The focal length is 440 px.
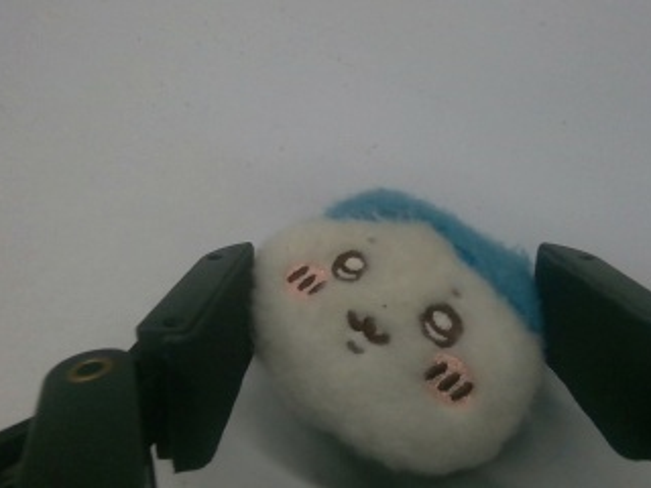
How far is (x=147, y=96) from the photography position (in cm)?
16.7

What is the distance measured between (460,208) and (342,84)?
0.067 m

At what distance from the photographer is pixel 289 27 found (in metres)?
0.182

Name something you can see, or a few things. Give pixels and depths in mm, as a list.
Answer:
- small plush toy (399, 352): 73 mm

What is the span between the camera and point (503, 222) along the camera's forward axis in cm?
12.9

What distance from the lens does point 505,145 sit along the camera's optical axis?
0.471 feet

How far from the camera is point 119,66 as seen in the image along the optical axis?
0.176 m

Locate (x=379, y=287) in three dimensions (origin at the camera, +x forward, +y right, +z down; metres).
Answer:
(0.078, 0.010, 0.008)

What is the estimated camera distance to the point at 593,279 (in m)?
0.074

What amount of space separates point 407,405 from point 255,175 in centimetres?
9.4

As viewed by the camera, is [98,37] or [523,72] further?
[98,37]

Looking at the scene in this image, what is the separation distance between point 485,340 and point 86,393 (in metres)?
0.061

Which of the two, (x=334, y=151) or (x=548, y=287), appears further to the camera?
(x=334, y=151)

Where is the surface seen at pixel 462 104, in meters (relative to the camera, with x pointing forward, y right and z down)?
(0.154, 0.049, -0.049)

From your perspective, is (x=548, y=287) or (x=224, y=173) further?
(x=224, y=173)

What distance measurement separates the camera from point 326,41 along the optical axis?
176mm

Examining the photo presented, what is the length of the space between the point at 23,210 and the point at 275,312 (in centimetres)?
10.7

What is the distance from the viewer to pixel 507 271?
0.084 metres
